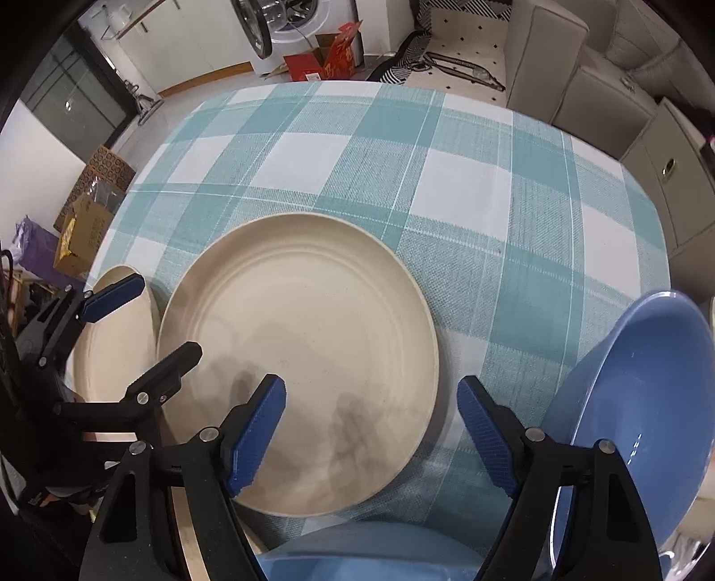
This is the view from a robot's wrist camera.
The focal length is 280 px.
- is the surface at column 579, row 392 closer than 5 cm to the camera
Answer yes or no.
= no
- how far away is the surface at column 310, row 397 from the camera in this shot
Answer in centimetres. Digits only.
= 16.9
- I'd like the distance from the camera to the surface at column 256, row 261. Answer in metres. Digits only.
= 0.193
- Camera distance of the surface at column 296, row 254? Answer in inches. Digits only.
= 7.3
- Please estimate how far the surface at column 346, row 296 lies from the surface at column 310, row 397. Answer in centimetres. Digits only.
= 7.0
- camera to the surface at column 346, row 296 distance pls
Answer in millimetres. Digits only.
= 180
